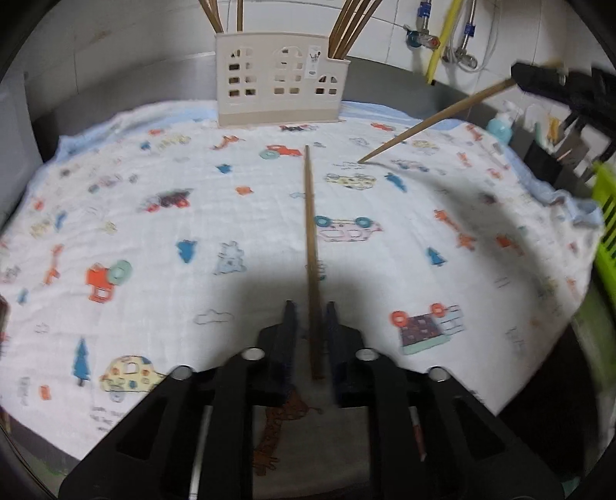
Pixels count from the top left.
Say the depth of the printed cloth @ 153,269.
Options: 133 mm | 226 mm | 657 mm | 386 mm
133 mm
What's the 3D distance point 317,150 to the printed cloth @ 153,269?
Options: 817 mm | 211 mm | 416 mm
211 mm
The cream utensil holder @ 277,84 further away than the brown chopstick @ 310,230?
Options: Yes | No
Yes
